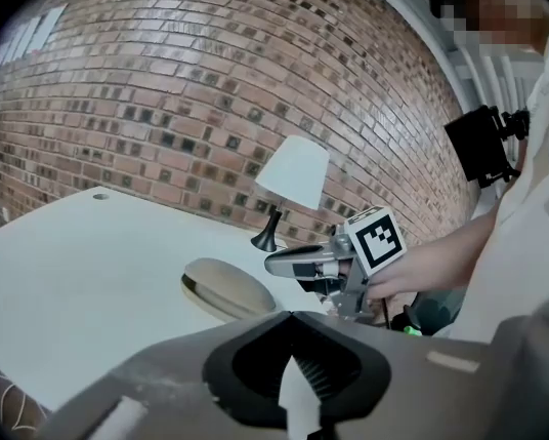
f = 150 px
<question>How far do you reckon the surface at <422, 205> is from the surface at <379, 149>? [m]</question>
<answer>0.668 metres.</answer>
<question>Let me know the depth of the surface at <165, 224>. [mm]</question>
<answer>412 millimetres.</answer>
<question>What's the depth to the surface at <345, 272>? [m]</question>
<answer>0.180 metres.</answer>
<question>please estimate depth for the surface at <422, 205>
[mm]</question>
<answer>868 millimetres.</answer>
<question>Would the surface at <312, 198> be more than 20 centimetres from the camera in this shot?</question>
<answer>Yes.</answer>
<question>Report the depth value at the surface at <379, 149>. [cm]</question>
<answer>63.7 centimetres.</answer>
